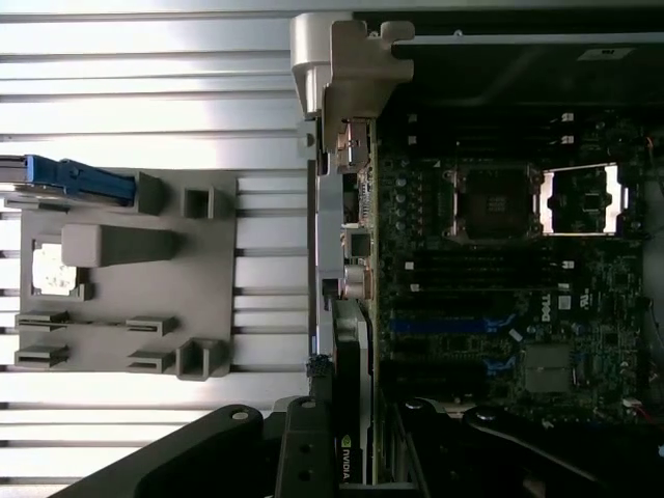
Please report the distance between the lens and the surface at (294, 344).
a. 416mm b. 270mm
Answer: a
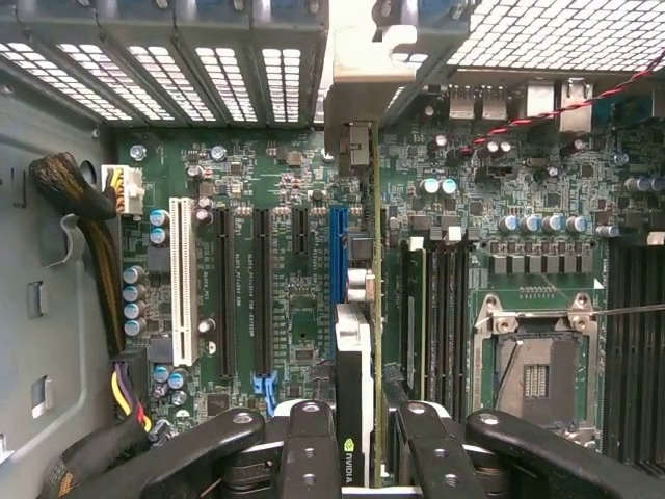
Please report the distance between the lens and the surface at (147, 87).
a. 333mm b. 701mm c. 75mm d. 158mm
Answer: d
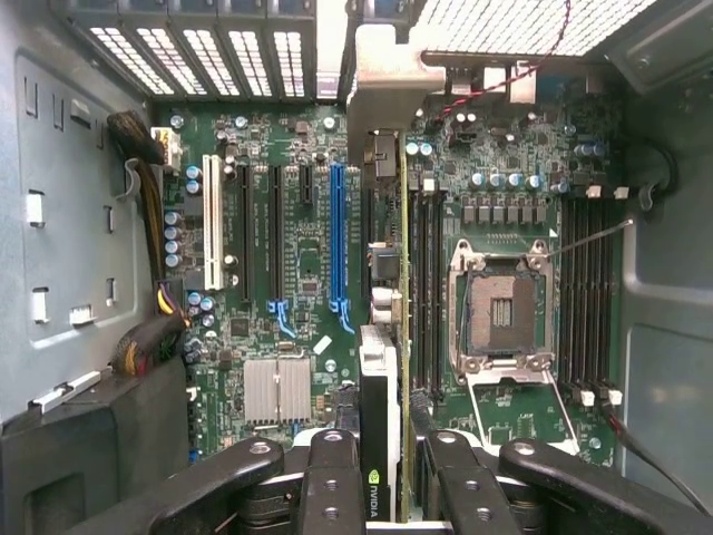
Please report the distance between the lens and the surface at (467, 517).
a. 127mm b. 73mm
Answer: b
